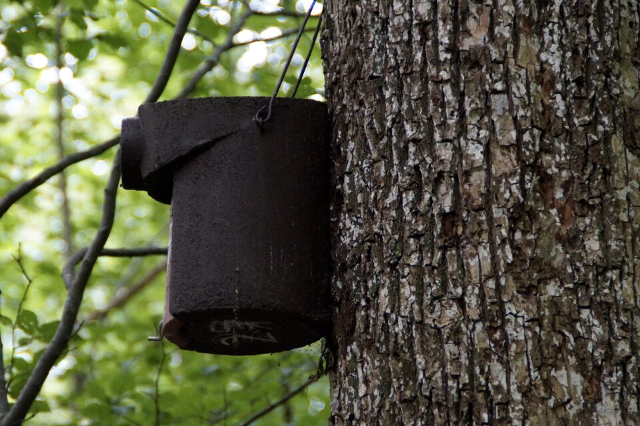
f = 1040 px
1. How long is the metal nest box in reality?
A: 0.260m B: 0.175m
A
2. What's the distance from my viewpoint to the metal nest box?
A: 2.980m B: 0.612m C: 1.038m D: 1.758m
C
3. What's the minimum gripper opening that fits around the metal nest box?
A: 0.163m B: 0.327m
A
